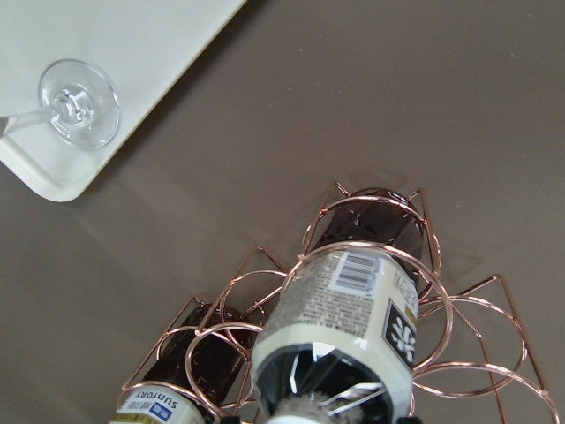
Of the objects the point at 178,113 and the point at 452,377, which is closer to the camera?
the point at 178,113

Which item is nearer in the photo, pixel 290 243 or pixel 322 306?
pixel 322 306

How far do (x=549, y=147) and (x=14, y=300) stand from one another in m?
0.508

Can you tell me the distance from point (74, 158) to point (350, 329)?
0.292 metres

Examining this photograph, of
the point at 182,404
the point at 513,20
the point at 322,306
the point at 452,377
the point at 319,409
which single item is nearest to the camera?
the point at 319,409

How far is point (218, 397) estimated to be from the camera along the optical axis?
31.1 centimetres

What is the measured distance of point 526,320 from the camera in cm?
32.5

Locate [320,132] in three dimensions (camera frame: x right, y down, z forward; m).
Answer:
(0.027, -0.057, 0.297)

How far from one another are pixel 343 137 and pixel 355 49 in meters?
0.060

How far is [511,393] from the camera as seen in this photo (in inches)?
13.96

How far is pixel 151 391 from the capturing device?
11.20 inches

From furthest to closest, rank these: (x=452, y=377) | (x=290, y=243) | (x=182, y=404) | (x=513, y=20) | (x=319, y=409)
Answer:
(x=452, y=377), (x=290, y=243), (x=182, y=404), (x=513, y=20), (x=319, y=409)

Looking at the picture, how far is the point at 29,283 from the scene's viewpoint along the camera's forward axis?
0.416m

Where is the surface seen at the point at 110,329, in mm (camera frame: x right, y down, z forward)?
(-177, 121, 419)

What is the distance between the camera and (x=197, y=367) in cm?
31.0

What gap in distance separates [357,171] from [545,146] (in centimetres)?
12.5

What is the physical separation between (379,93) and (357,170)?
0.056 m

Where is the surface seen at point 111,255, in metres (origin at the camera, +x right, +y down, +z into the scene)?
(-0.160, 0.042, 0.381)

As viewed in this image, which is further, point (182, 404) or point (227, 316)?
point (227, 316)

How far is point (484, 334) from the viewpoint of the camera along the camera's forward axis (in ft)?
1.105

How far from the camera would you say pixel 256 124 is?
30.4cm

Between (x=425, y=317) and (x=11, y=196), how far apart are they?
38.5cm

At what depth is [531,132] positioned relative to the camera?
0.883 feet
